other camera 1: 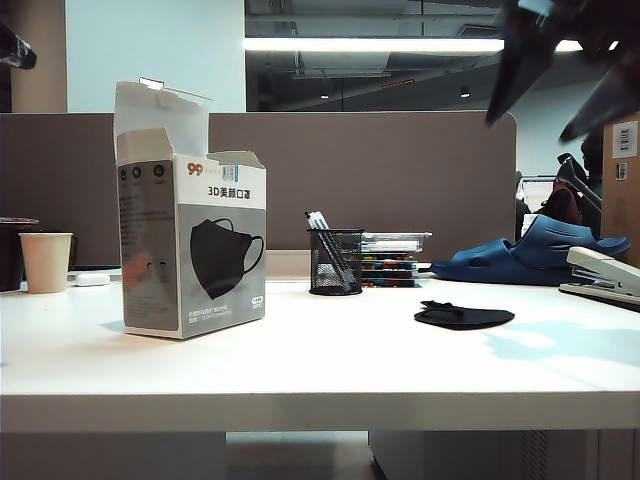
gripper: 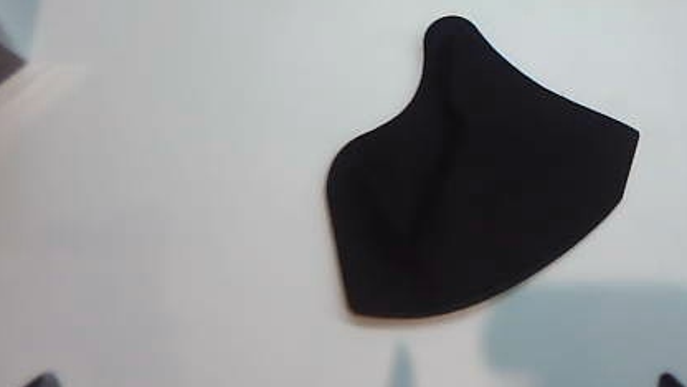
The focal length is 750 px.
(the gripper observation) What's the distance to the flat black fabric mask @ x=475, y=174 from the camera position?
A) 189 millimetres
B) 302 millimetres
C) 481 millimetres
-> B
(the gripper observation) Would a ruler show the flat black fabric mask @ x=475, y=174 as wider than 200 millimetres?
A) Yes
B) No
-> B
